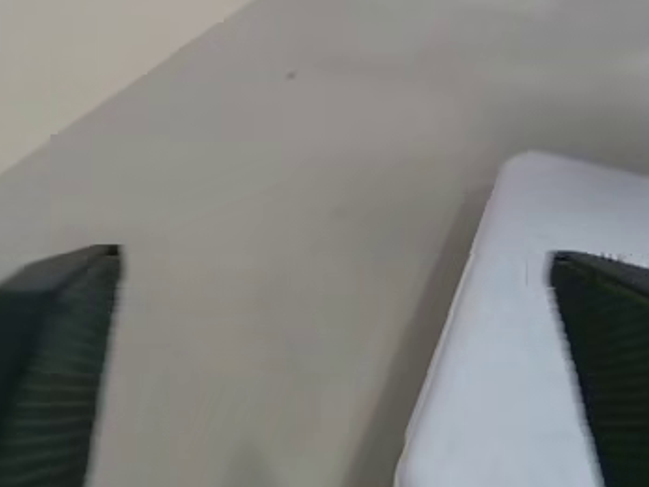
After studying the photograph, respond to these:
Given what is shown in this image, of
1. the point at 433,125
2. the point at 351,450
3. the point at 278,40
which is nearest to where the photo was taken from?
the point at 351,450

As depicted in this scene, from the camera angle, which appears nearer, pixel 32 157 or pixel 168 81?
pixel 32 157

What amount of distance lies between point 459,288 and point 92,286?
164 mm

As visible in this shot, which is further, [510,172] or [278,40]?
[278,40]

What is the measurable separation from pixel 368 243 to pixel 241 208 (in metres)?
0.053

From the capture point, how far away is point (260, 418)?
0.687 ft

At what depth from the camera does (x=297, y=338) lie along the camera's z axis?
0.233 meters

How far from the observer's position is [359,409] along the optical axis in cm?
21.3

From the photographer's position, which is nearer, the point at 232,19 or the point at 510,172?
the point at 510,172

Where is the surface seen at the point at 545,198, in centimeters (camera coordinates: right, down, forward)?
(8.3, -1.7, 28.3)

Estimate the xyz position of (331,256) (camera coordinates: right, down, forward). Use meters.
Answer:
(0.002, 0.005, 0.266)

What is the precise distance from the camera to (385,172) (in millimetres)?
312

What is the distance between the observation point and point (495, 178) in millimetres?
314

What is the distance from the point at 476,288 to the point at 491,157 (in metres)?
0.110

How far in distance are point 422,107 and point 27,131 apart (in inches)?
7.40

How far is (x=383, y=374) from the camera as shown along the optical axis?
223mm

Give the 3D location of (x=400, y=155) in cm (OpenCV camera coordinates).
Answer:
(3.3, -3.9, 32.5)

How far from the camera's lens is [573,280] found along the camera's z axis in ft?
0.330

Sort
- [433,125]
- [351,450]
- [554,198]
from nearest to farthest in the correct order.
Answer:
[351,450], [554,198], [433,125]

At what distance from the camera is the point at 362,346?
0.231m

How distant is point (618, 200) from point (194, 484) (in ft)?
0.638

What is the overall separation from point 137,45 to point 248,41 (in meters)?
0.063

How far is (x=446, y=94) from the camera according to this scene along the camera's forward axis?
37.8cm
